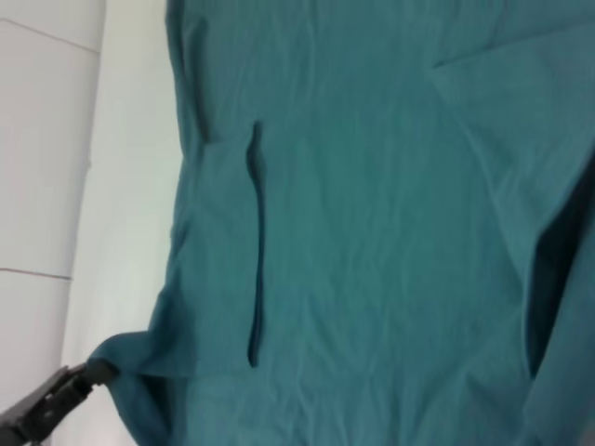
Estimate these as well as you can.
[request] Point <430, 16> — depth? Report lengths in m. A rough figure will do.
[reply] 0.29 metres
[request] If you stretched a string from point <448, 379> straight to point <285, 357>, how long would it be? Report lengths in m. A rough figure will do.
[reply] 0.12 metres
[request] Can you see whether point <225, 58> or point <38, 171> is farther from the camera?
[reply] point <38, 171>
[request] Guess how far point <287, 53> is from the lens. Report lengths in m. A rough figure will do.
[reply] 0.41 metres
